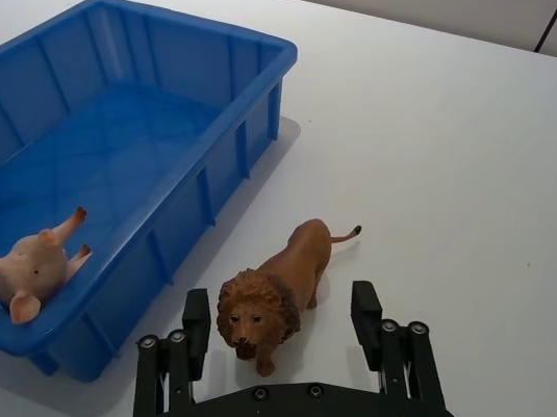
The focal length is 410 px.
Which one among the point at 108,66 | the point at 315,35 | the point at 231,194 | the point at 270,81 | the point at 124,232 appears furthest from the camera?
the point at 315,35

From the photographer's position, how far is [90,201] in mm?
266

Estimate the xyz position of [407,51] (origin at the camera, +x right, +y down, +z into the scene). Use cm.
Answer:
(13.3, -16.2, 41.9)

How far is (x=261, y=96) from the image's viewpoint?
244mm

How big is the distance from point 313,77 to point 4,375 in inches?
12.62

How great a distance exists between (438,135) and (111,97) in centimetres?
27.3

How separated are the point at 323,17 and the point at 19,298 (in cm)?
43.5

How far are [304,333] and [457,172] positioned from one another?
0.570ft

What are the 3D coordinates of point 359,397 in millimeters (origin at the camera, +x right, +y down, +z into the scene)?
(22, 51, 112)

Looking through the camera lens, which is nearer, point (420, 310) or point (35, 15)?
point (420, 310)

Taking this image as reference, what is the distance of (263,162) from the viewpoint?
0.988 feet

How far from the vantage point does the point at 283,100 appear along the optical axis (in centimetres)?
35.5

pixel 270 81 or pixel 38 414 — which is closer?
pixel 38 414

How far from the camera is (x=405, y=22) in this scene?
1.547 feet

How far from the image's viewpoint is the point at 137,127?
0.317 meters

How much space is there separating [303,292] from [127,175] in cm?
16.5

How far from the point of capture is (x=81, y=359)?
17.9 cm

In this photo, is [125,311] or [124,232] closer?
[124,232]

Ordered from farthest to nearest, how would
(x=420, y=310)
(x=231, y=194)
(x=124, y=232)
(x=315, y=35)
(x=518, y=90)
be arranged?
(x=315, y=35), (x=518, y=90), (x=231, y=194), (x=420, y=310), (x=124, y=232)

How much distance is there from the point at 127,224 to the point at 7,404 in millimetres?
106

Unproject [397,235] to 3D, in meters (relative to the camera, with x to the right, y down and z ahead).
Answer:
(0.075, 0.017, 0.264)

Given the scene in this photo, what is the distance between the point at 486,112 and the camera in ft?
1.163

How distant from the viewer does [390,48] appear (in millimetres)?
422
